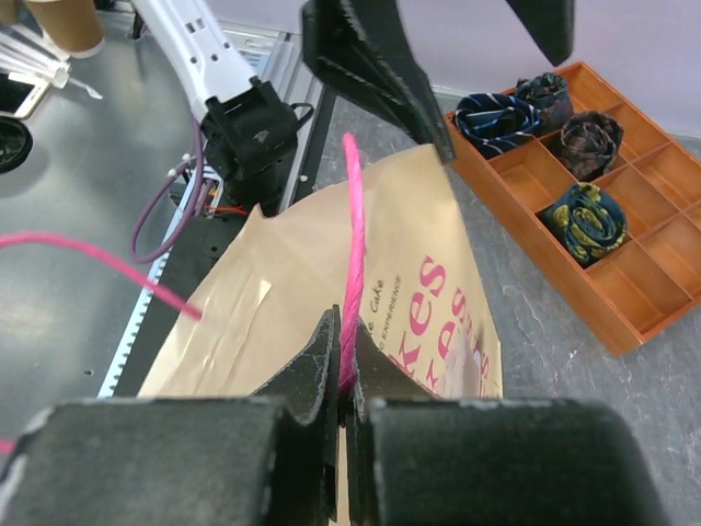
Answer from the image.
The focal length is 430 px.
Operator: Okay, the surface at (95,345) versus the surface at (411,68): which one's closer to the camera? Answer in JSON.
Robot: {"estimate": "surface at (411,68)"}
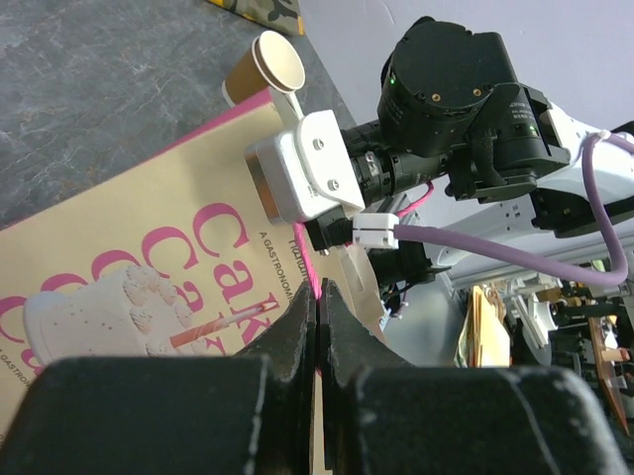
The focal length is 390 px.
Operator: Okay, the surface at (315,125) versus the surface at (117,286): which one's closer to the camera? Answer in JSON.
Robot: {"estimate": "surface at (315,125)"}
